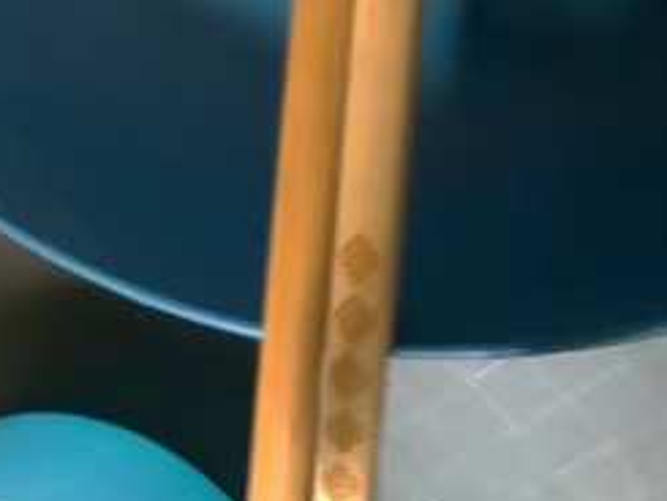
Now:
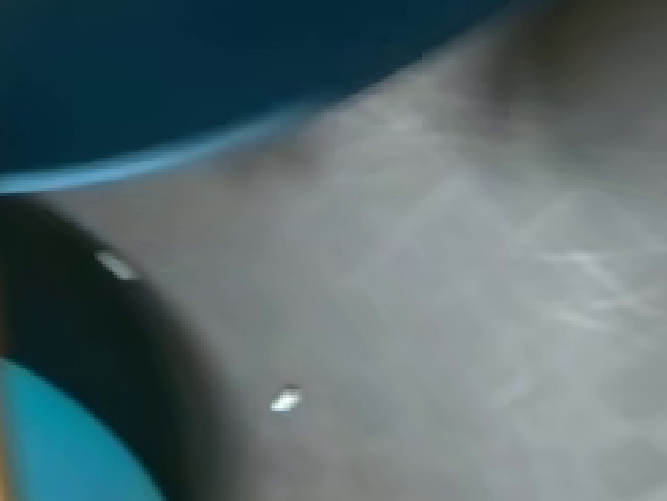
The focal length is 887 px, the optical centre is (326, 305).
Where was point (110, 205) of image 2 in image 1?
hidden
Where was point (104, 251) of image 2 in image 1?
hidden
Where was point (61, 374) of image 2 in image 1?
[221, 475]
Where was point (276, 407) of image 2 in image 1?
out of view
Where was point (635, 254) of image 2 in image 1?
out of view
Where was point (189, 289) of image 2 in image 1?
hidden
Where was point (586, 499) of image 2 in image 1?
out of view
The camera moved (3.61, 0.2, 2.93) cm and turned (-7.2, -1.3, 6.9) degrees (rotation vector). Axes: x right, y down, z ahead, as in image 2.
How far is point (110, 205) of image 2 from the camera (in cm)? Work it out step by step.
Same point in image 1: hidden, so can't triangulate
Estimated depth ≈ 14.4 cm
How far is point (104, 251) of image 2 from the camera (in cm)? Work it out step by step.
Same point in image 1: hidden, so can't triangulate
Estimated depth ≈ 15.0 cm
